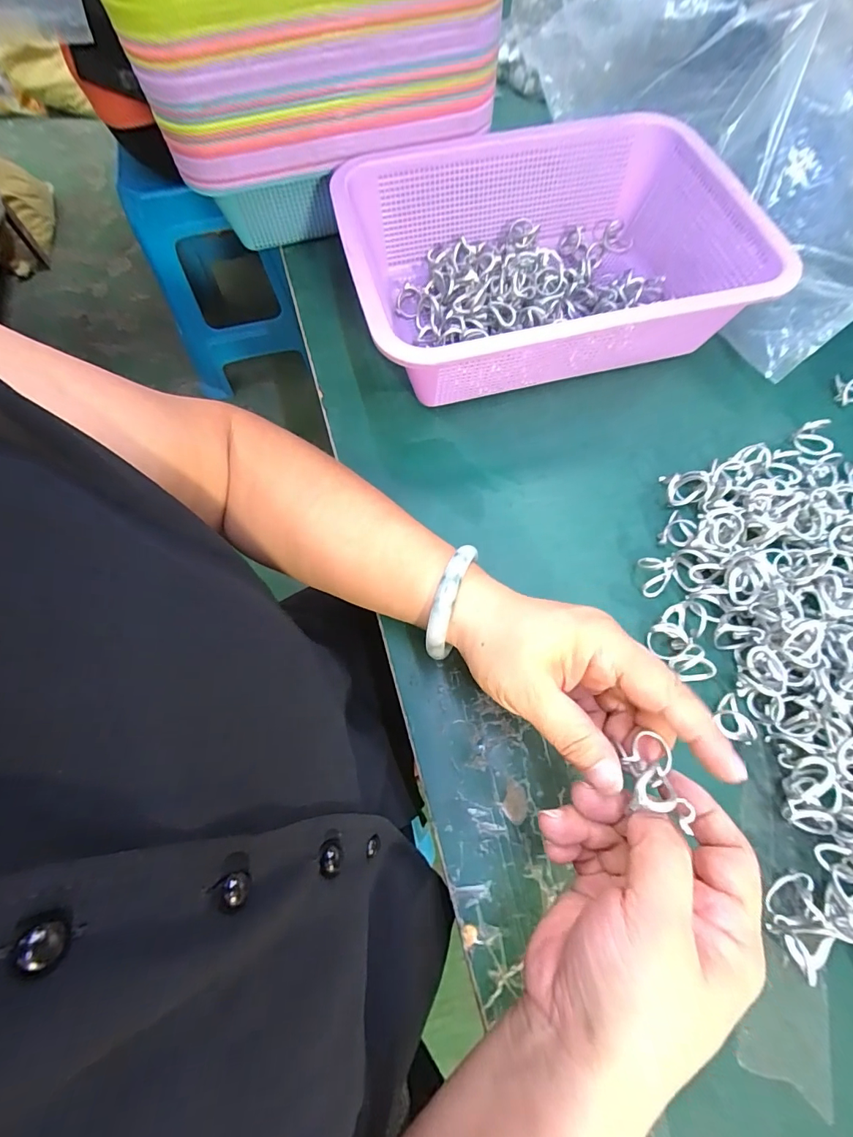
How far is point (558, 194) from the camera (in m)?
0.322
